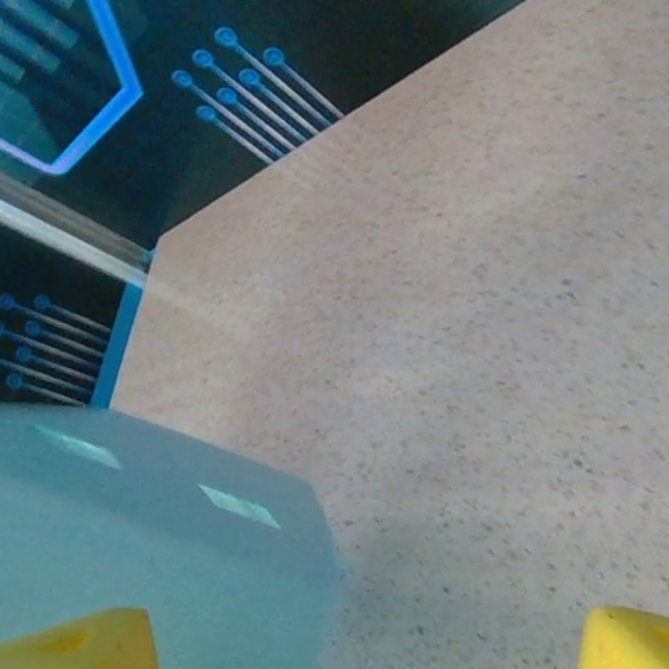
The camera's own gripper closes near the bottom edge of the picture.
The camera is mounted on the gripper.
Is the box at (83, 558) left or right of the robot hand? Left.
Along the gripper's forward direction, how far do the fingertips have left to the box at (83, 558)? About 30 millimetres.
